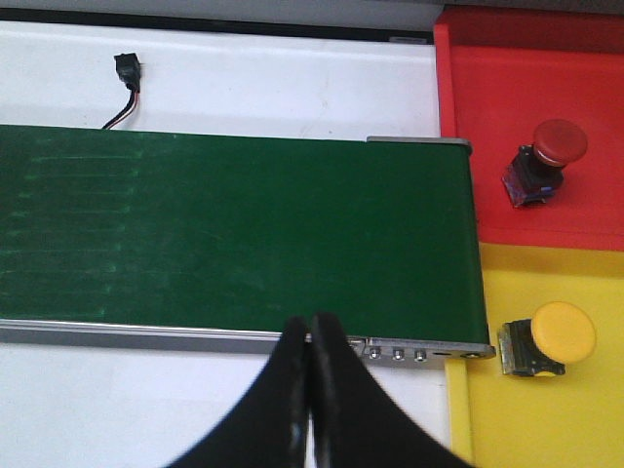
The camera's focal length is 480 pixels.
Scanning this photo from top to bottom, which do you reach first, the yellow button near (562, 329) or the red button near (560, 141)?
Answer: The red button
If a printer prints this photo starting from its bottom edge, which of the red button near (560, 141) or the yellow button near (562, 329) gets printed first?
Answer: The yellow button
Which side of the image, right or left, is nearer to the red button near (560, 141)?
Answer: Right
